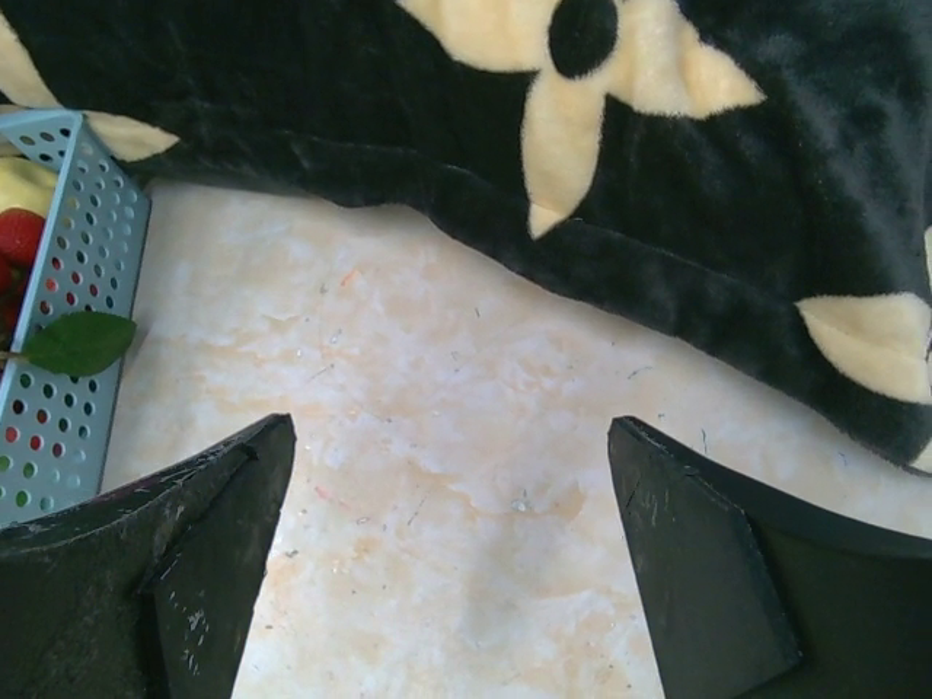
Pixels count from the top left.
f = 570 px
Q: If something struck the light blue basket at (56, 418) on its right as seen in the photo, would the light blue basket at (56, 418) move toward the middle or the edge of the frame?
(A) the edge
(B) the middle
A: A
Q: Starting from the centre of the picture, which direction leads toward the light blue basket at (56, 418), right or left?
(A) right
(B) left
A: B
